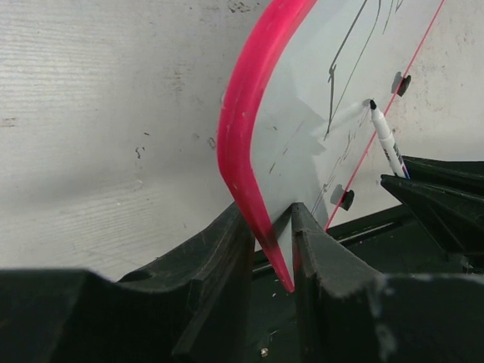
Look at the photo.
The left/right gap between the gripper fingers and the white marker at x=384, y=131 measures 7.5 centimetres to the right.
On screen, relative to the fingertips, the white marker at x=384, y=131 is higher.
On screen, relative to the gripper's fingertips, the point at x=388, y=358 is lower.
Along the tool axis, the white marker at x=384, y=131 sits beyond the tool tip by 9.7 centimetres.
